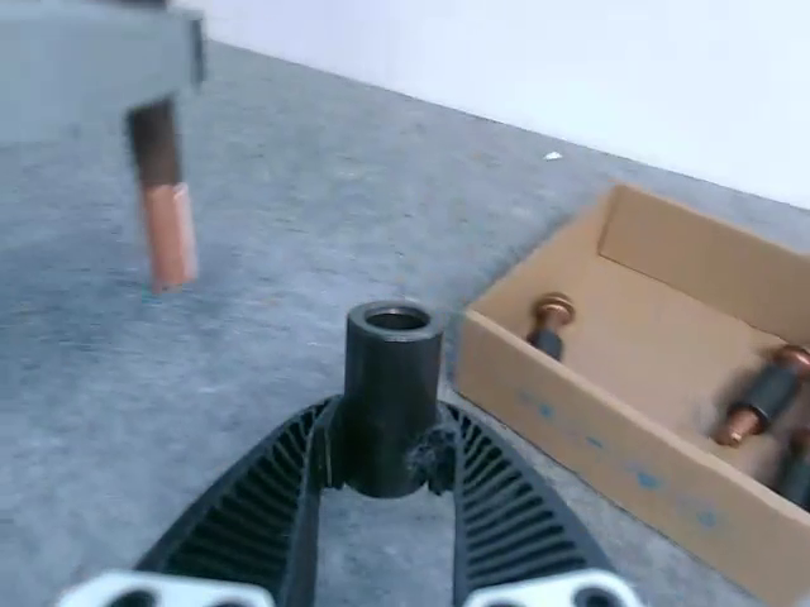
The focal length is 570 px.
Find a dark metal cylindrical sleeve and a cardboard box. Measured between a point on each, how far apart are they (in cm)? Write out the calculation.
Dark metal cylindrical sleeve: pixel (389, 410), depth ≈ 10.8 cm
Cardboard box: pixel (685, 297), depth ≈ 32.7 cm
Difference in the image plane ≈ 15.9 cm
Depth difference = 32.7 - 10.8 = 21.9 cm
Distance = √(difference in the image plane² + depth difference²) = √(15.9² + 21.9²) = 27.1 cm
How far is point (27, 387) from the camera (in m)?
0.27
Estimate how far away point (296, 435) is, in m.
0.11
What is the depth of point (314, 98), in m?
0.51
